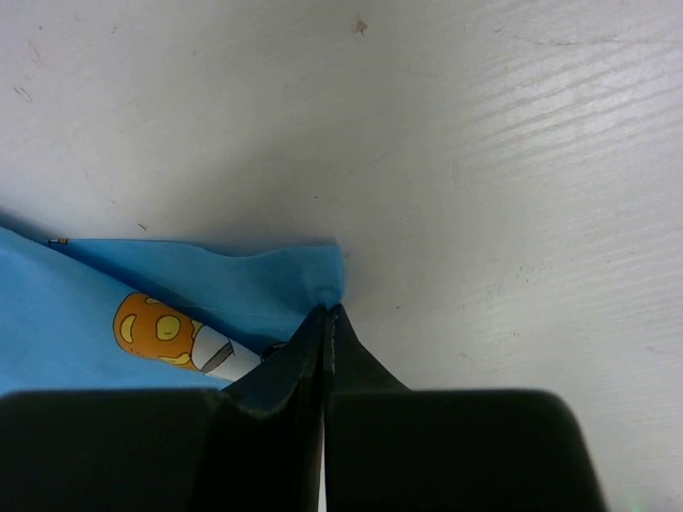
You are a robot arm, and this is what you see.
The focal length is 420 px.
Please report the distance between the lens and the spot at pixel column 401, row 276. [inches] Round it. Close to 5 inches.
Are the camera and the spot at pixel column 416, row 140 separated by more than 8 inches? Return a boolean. false
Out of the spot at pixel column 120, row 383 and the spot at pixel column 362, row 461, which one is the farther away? The spot at pixel column 120, row 383.
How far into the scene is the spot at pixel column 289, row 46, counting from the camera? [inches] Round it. Maybe 4 inches.
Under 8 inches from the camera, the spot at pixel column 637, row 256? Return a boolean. true
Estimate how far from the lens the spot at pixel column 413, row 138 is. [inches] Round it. It's 4 inches away.
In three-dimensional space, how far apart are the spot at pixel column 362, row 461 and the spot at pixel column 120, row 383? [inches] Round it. Best guess: 7 inches.
